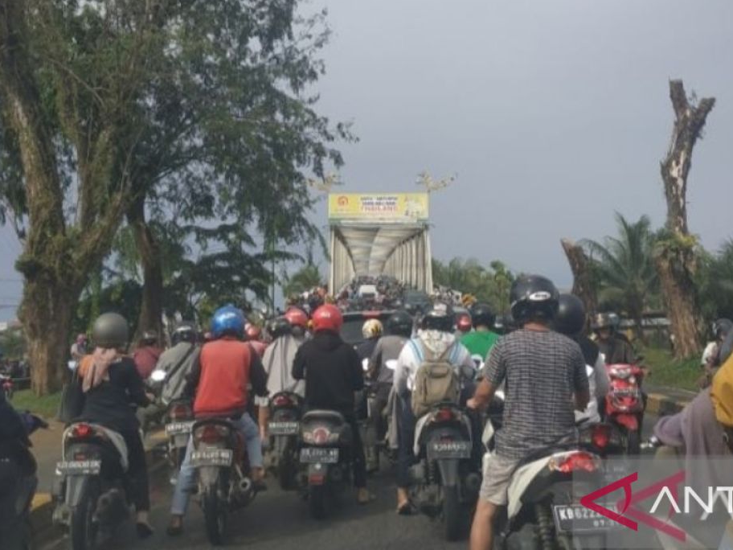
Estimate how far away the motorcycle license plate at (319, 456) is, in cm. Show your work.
Endpoints: (299, 455), (338, 455)
Physical size ≈ 30.4 cm
Size in pixels = 338 - 299 = 39 px
Focal length ≈ 1190 px
Distance = focal length * physical size / size in pixels = 1190 * 30.4 / 39 = 927.6 cm
